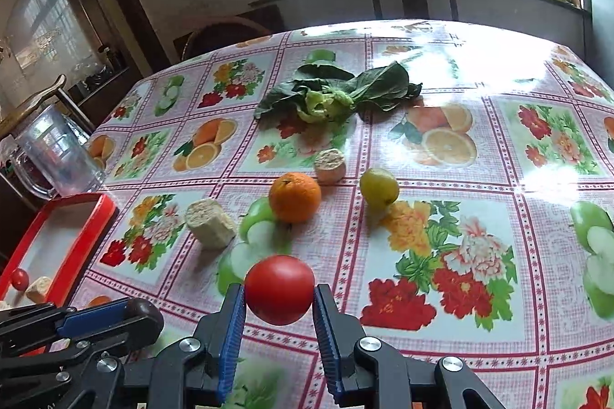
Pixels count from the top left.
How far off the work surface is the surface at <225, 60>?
Its height is 4.9 cm.
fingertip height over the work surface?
I'd estimate 3.0 cm.
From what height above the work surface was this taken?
The camera is at 14.6 cm.
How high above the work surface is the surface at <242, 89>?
It's 2.1 cm up.
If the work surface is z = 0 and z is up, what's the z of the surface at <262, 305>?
It's 4.4 cm up.
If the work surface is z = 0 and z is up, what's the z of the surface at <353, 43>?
Its height is 3.8 cm.
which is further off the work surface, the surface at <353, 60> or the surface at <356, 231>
The surface at <353, 60> is higher.
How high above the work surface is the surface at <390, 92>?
It's 2.0 cm up.
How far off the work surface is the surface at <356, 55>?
It's 3.0 cm up.
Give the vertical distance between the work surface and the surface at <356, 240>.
Its height is 0.0 cm.
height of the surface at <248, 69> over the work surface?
It's 3.5 cm up.
